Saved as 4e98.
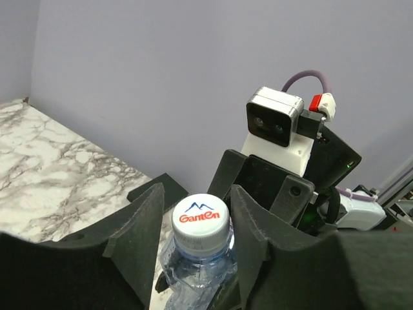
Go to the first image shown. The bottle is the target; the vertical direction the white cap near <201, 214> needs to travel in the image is down.
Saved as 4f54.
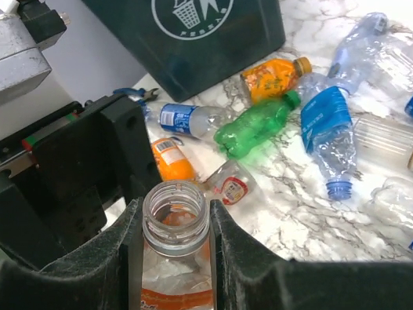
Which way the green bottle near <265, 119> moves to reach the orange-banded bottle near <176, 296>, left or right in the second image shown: left.
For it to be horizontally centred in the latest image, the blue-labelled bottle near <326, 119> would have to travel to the left.
